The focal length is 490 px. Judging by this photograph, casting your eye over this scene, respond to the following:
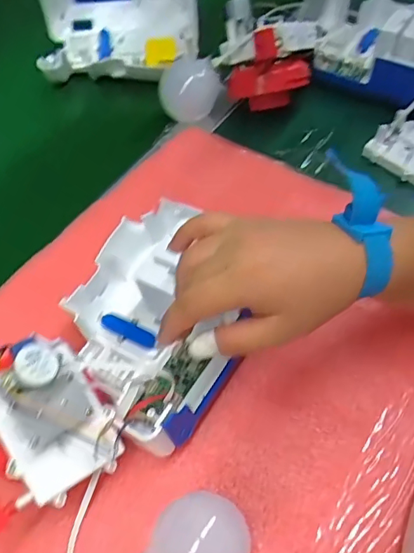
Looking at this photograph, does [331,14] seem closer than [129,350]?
No

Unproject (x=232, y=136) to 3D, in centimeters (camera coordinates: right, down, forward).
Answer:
(2.8, -14.9, 55.0)

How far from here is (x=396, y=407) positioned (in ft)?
1.167

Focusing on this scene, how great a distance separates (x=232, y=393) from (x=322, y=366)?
73mm

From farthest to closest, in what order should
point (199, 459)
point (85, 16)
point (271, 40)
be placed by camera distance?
point (85, 16) → point (271, 40) → point (199, 459)

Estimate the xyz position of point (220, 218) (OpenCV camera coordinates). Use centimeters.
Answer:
(0.8, -3.5, 30.5)

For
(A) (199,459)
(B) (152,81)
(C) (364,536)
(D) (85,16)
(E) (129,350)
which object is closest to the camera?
(C) (364,536)

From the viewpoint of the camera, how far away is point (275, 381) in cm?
36.9

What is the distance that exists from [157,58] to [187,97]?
12.7 cm

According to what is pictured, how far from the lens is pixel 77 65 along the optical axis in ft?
2.102

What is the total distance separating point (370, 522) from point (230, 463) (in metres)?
0.102

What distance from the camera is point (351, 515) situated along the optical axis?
1.031 ft

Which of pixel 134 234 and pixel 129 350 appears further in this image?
pixel 134 234

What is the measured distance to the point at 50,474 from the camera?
0.948ft

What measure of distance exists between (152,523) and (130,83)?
50.9cm

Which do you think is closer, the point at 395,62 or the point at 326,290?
the point at 326,290

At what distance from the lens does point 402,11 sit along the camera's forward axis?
0.540 m

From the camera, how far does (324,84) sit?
55.6 centimetres

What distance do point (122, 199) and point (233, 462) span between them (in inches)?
10.05

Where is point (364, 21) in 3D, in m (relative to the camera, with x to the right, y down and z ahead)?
(0.188, -0.301, 0.613)

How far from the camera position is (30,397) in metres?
0.287

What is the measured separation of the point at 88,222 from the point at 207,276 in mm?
214

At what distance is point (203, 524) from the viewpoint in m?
0.278
